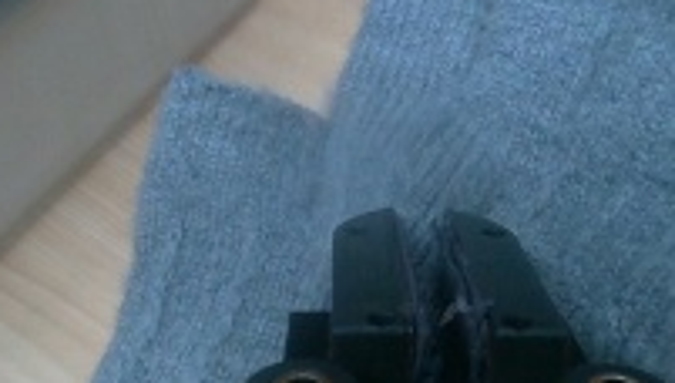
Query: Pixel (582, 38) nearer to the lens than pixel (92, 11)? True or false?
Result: true
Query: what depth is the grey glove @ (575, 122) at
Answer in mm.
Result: 108
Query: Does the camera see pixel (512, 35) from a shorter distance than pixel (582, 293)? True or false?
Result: false
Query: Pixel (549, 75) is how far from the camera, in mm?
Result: 113
